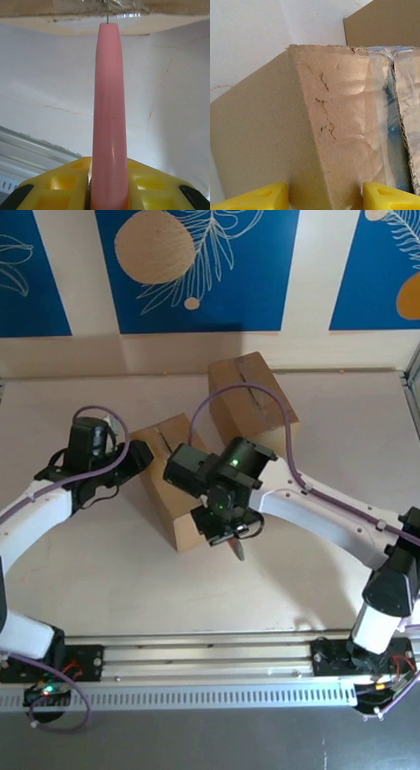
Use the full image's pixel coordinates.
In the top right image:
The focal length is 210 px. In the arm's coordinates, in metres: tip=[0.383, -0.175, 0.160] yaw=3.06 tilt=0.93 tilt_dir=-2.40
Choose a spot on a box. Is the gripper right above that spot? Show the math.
Box: pixel (274, 132)
Where the gripper would land: (324, 192)
Error right in the image ≈ -0.019 m
Error up in the image ≈ 0.028 m
Image right, in the arm's axes = (cos(yaw), sin(yaw)) = (cos(3.06), sin(3.06)) = (-0.997, 0.082)
Image up, in the arm's axes = (-sin(yaw), cos(yaw)) = (-0.082, -0.997)
Move = error right × image right + error up × image up = -0.019 × (-0.997, 0.082) + 0.028 × (-0.082, -0.997) = (0.017, -0.029) m
Goal = tip + move = (0.383, -0.175) + (0.017, -0.029) = (0.400, -0.204) m
Length of the move = √(0.017² + (-0.029)²) = 0.034 m
Lined up (within 0.02 m)? 0.034 ≥ 0.02, so no
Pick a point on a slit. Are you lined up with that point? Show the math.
Slit: pixel (394, 122)
Where the gripper would land: (324, 192)
Error right in the image ≈ 0.033 m
Error up in the image ≈ 0.033 m
Image right, in the arm's axes = (cos(yaw), sin(yaw)) = (cos(3.06), sin(3.06)) = (-0.997, 0.082)
Image up, in the arm's axes = (-sin(yaw), cos(yaw)) = (-0.082, -0.997)
Move = error right × image right + error up × image up = 0.033 × (-0.997, 0.082) + 0.033 × (-0.082, -0.997) = (-0.036, -0.030) m
Goal = tip + move = (0.383, -0.175) + (-0.036, -0.030) = (0.347, -0.205) m
Length of the move = √((-0.036)² + (-0.030)²) = 0.047 m
Lined up (within 0.02 m)? 0.047 ≥ 0.02, so no
